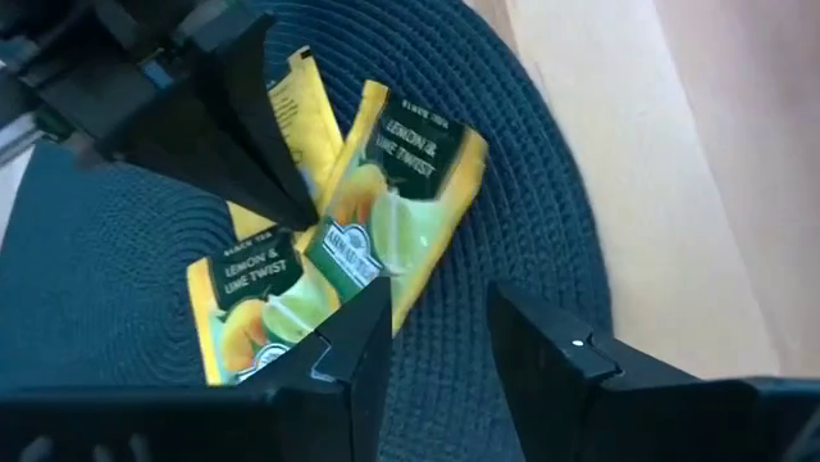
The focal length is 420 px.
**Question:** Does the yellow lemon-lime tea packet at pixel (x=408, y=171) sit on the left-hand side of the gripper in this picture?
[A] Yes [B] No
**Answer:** A

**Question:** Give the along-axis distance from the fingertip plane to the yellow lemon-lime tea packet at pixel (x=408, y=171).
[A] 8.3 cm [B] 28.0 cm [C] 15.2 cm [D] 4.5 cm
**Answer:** D

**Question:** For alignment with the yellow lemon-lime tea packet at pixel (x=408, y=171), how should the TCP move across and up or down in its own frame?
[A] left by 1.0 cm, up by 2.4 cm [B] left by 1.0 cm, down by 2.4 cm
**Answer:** A

